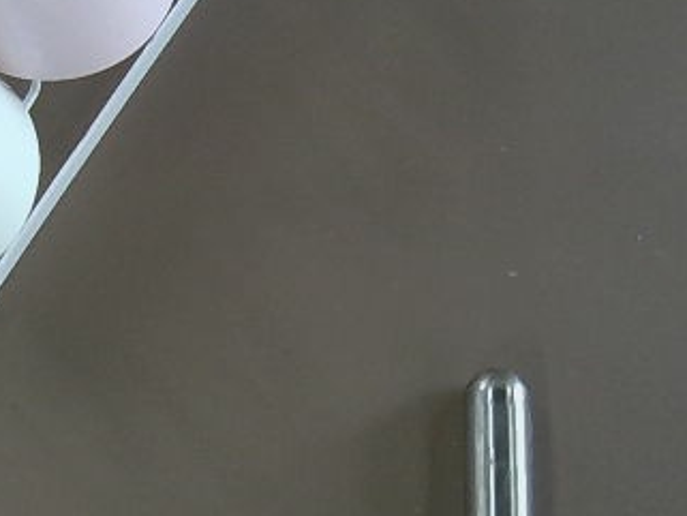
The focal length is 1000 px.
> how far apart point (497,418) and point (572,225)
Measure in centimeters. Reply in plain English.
Just about 8.9 cm.
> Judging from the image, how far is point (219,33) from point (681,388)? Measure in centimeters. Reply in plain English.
approx 23.4 cm
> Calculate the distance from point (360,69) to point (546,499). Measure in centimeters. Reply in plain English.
Looks like 18.6 cm.
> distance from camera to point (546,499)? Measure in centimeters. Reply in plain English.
About 37.8 cm.
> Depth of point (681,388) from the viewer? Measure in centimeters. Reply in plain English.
I'd say 39.5 cm.
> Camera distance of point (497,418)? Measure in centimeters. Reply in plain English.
36.6 cm or so.
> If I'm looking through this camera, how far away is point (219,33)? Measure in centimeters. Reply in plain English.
41.2 cm.
